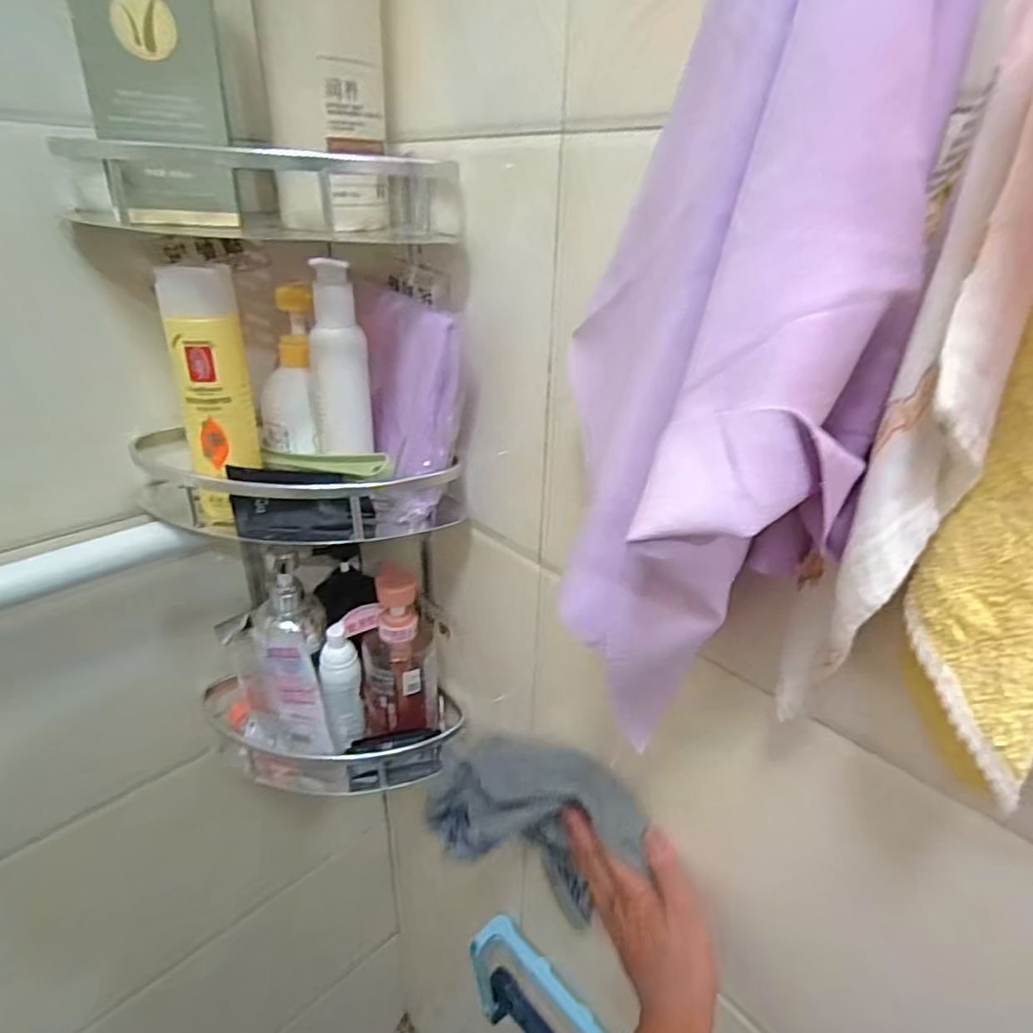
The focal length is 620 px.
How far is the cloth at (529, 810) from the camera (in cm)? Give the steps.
Edges: (448, 759), (647, 874)
True span ≈ 21.1 cm
Span in pixels = √((647 − 448)² + (874 − 759)²) = 230 px
Distance from the camera = focal length × true span ÷ span in pixels = 620 × 21.1 ÷ 230 = 56.9 cm
